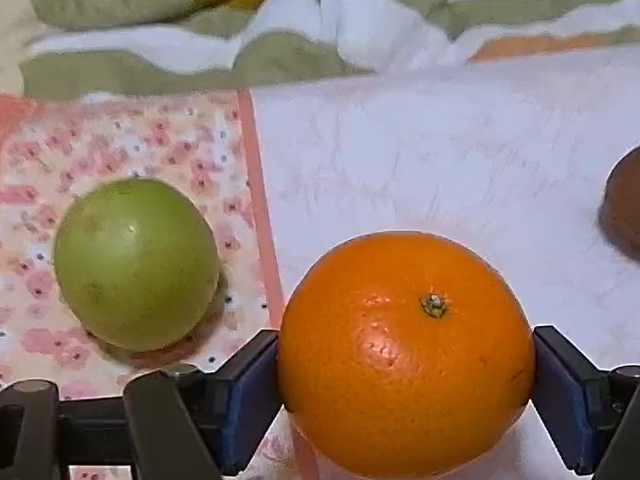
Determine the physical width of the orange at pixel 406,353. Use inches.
2.0

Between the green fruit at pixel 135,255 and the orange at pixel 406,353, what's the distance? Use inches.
3.8

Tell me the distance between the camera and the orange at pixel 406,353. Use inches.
4.9

